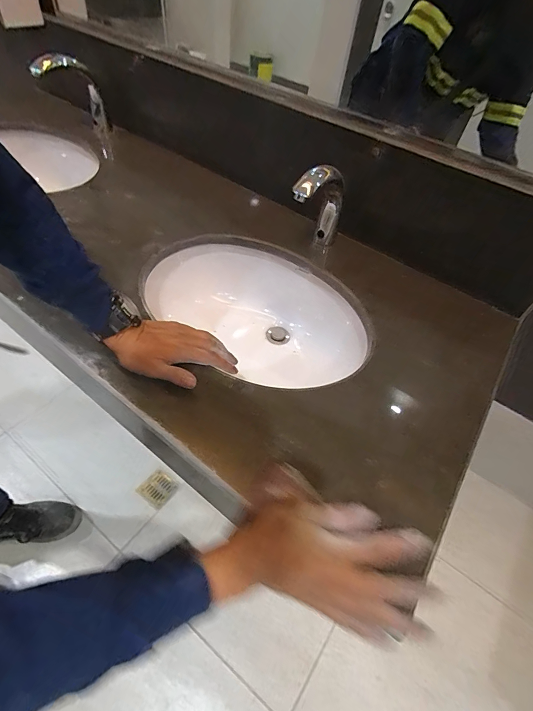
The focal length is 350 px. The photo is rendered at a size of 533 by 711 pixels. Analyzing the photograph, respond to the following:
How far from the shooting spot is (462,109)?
124.9cm

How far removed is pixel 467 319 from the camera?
65.4 cm

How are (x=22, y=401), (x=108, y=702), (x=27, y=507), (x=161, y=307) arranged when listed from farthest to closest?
(x=22, y=401) > (x=27, y=507) > (x=108, y=702) > (x=161, y=307)

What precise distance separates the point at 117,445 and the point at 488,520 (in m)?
1.34

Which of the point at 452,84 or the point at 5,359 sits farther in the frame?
the point at 5,359

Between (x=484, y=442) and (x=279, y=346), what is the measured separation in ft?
2.97

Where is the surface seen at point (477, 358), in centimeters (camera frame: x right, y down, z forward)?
(34.1, 0.4, 56.9)

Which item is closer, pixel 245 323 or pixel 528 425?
pixel 245 323

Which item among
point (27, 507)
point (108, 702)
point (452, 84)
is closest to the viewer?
point (108, 702)

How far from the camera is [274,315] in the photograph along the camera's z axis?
851mm

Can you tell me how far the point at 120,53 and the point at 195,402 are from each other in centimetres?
107.0

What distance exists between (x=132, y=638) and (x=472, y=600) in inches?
46.83

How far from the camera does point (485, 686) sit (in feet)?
3.03

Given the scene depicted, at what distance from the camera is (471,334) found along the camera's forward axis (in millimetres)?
615

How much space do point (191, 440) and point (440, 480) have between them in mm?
314

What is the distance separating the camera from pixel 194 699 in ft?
2.86

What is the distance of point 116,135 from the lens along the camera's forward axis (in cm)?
101.4

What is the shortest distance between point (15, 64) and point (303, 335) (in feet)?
3.82

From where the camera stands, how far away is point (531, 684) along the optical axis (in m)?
0.94

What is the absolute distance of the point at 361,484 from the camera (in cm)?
42.7

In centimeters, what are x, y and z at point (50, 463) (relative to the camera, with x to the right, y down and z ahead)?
(-74.8, 37.4, 122.1)

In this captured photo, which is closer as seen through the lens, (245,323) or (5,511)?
(245,323)

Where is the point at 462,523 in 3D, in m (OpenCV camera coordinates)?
(0.675, 0.579, 1.212)
